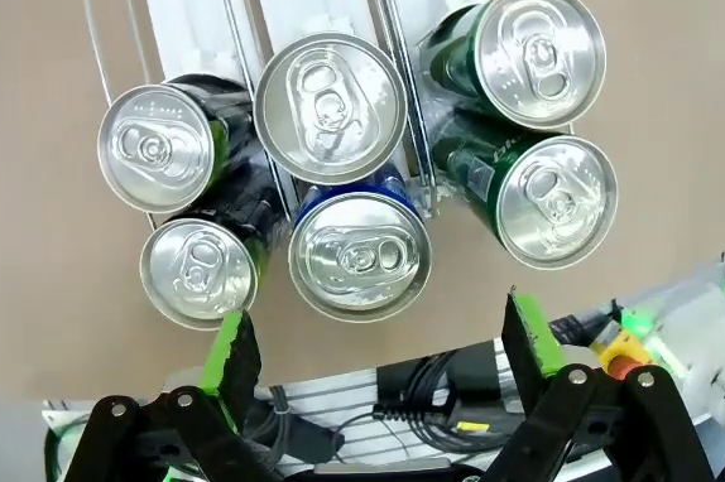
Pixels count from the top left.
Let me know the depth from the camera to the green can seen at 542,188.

Approx. 154 millimeters.

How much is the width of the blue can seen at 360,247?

Approx. 50 millimeters.

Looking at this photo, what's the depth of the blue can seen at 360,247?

Approx. 159 millimeters.

